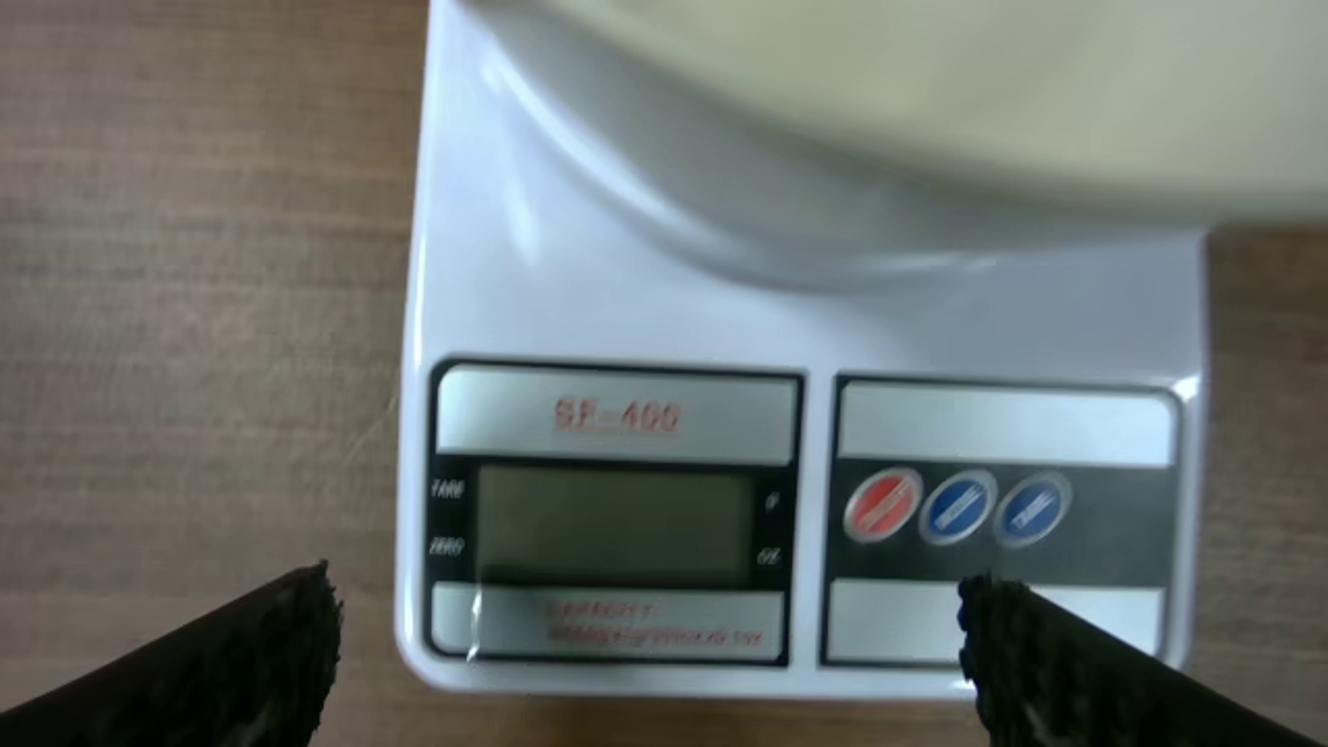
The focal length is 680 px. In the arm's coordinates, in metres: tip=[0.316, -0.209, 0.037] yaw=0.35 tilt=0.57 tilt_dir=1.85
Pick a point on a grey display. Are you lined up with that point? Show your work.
Grey display: pixel (613, 526)
Spot straight below the gripper: (653, 576)
Gap right in the image ≈ -0.007 m
Gap up in the image ≈ 0.009 m
Image right, in the arm's axes = (cos(yaw), sin(yaw)) = (cos(0.35), sin(0.35)) = (0.939, 0.343)
Image up, in the arm's axes = (-sin(yaw), cos(yaw)) = (-0.343, 0.939)
Move = gap right × image right + gap up × image up = -0.007 × (0.939, 0.343) + 0.009 × (-0.343, 0.939) = (-0.010, 0.006) m
Goal = tip + move = (0.316, -0.209) + (-0.010, 0.006) = (0.306, -0.203) m
Distance to move = √((-0.010)² + 0.006²) = 0.012 m
Lined up (within 0.02 m)? 0.012 < 0.02, so yes
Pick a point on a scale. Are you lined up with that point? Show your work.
Scale: pixel (621, 270)
Spot straight below the gripper: (653, 576)
Gap right in the image ≈ -0.006 m
Gap up in the image ≈ 0.056 m
Image right, in the arm's axes = (cos(yaw), sin(yaw)) = (cos(0.35), sin(0.35)) = (0.939, 0.343)
Image up, in the arm's axes = (-sin(yaw), cos(yaw)) = (-0.343, 0.939)
Move = gap right × image right + gap up × image up = -0.006 × (0.939, 0.343) + 0.056 × (-0.343, 0.939) = (-0.025, 0.051) m
Goal = tip + move = (0.316, -0.209) + (-0.025, 0.051) = (0.291, -0.158) m
Distance to move = √((-0.025)² + 0.051²) = 0.057 m
Lined up (within 0.02 m)? 0.057 ≥ 0.02, so no
